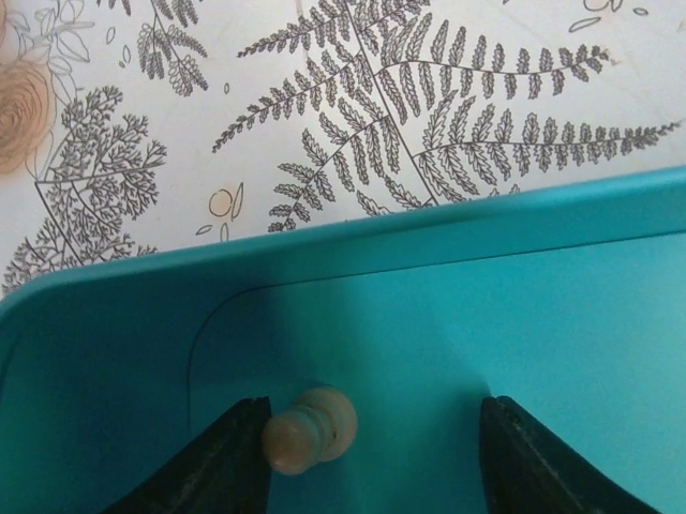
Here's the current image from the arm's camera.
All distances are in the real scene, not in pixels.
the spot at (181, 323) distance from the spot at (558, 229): 3.2 inches
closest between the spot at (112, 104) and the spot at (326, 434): the spot at (326, 434)
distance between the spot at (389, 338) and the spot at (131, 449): 2.3 inches
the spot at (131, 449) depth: 3.7 inches
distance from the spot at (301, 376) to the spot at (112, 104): 4.0 inches
